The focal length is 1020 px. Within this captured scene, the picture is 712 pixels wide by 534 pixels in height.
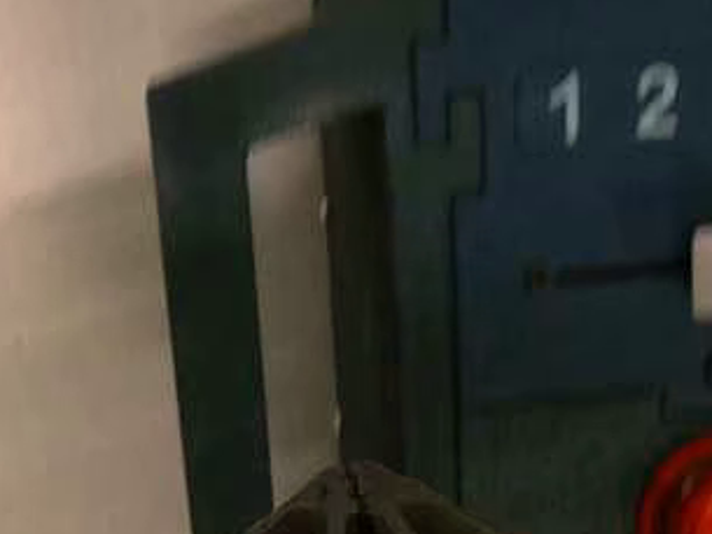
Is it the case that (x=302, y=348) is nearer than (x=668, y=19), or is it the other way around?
(x=668, y=19)

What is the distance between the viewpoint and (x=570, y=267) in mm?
175

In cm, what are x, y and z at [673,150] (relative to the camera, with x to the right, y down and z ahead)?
(5.2, -1.9, 17.4)

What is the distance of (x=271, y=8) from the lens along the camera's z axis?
245 millimetres

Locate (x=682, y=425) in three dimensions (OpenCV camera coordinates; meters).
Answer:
(0.058, 0.029, 0.183)

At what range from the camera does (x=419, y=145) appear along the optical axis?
167mm

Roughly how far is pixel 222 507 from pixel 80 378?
8.2 cm

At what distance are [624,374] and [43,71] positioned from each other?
150 mm

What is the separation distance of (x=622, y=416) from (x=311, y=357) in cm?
10.0

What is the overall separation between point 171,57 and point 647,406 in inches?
5.38

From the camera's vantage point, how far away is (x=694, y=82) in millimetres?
172

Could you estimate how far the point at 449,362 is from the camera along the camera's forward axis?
0.572 feet

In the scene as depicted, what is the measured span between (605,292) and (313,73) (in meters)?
0.062

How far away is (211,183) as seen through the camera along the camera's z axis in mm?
172

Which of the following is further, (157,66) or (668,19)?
(157,66)

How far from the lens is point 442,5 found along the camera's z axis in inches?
6.47

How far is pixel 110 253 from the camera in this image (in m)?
0.249

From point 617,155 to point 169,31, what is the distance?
11.8 centimetres

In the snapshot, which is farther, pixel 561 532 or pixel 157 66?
pixel 157 66

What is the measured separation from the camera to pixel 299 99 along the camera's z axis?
0.168m

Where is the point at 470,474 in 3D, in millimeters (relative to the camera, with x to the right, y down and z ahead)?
(20, 37, 179)
